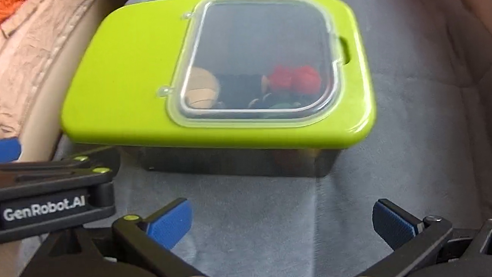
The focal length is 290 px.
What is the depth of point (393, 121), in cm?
42.1
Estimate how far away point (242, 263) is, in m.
0.34
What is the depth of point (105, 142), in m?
0.27
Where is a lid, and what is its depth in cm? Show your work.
Location: (260, 60)
Edge pixels: (178, 60), (340, 60)
Apparent size = 340 - 178 = 162 px
Real size ≈ 18.6 cm
Depth = focal length · real size / apparent size = 290 · 18.6 / 162 = 33.3 cm
